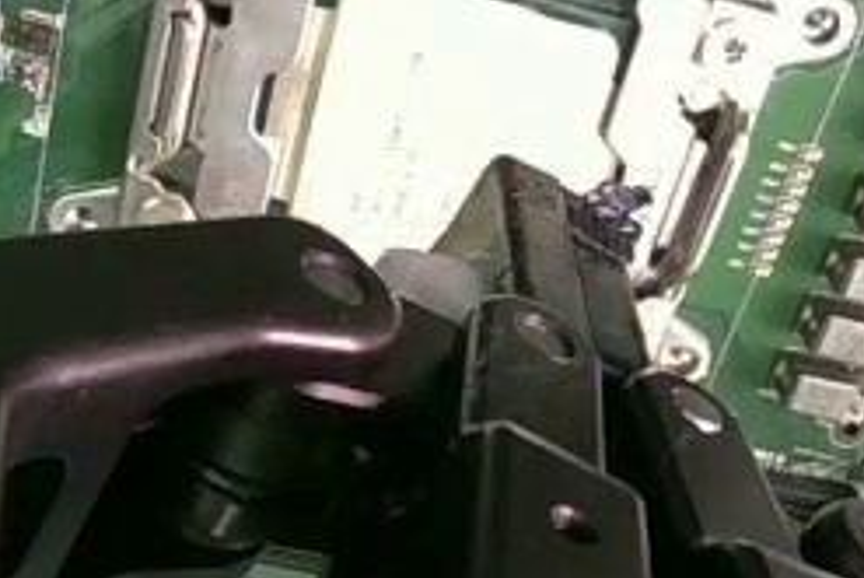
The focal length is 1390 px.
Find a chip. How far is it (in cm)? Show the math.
Pixel: (435, 71)
Edges: (311, 102), (609, 164)
Apparent size = √((609 − 311)² + (164 − 102)²) = 304 px
Actual size ≈ 4.2 cm
Depth = focal length × actual size ÷ apparent size = 1390 × 4.2 ÷ 304 = 19.2 cm
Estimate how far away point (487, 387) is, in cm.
11.1
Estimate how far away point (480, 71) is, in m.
0.186
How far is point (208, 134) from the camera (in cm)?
19.1
